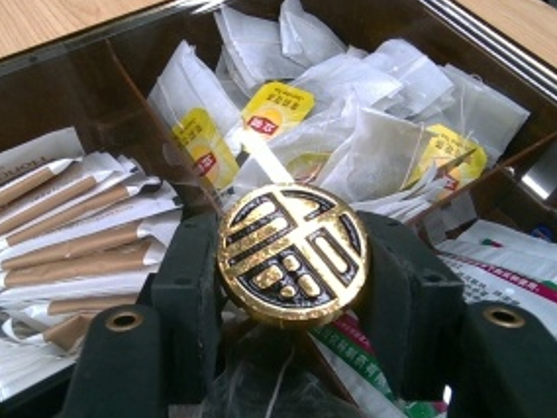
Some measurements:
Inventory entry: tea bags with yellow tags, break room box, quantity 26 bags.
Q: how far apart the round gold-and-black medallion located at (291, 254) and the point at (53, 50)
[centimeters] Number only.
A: 13.1
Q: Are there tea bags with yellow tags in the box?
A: Yes, there are.
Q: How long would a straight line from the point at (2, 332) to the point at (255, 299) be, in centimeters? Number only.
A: 7.3
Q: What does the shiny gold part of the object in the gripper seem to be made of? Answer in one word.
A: Metal
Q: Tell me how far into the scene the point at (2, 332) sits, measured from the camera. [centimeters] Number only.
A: 10.5
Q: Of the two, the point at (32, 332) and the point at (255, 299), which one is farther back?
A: point at (32, 332)
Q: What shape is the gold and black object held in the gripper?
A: It is round, like a coin or button.
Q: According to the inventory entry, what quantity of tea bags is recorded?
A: The entry records 26 bags.
